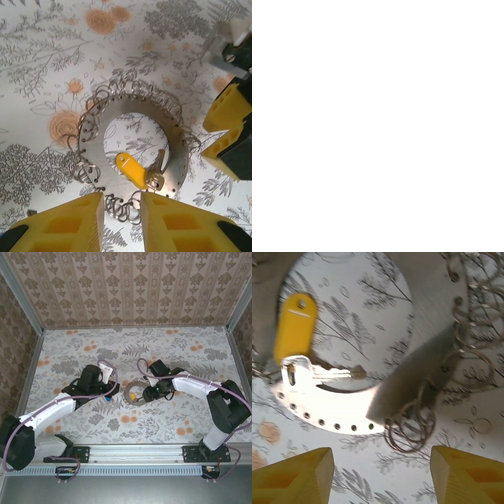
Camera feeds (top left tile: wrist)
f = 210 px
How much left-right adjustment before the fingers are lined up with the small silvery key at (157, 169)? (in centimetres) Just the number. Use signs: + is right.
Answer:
4.3
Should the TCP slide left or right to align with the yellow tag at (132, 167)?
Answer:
right
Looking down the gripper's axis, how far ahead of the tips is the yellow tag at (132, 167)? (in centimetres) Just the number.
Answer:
11.7
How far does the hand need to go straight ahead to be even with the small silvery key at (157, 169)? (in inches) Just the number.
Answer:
4.9
